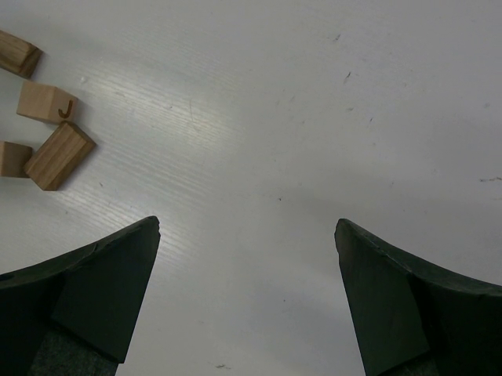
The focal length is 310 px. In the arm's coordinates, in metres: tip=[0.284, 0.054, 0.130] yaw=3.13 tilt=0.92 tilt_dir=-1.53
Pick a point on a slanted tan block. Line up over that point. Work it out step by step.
Slanted tan block: pixel (14, 154)
Going straight down, the gripper lands at: (262, 214)
Error right in the image: about -0.216 m
Error up in the image: about 0.051 m
Image right, in the arm's axes = (cos(yaw), sin(yaw)) = (cos(3.13), sin(3.13)) = (-1.000, 0.012)
Image up, in the arm's axes = (-sin(yaw), cos(yaw)) = (-0.012, -1.000)
Move = error right * image right + error up * image up = -0.216 * (-1.000, 0.012) + 0.051 * (-0.012, -1.000) = (0.215, -0.054) m
Target = tip + move = (0.284, 0.054) + (0.215, -0.054) = (0.499, 0.000) m
Distance to move = sqrt(0.215^2 + (-0.054)^2) = 0.222 m
Lined up before the move (within 0.02 m)? 0.222 >= 0.02, so no
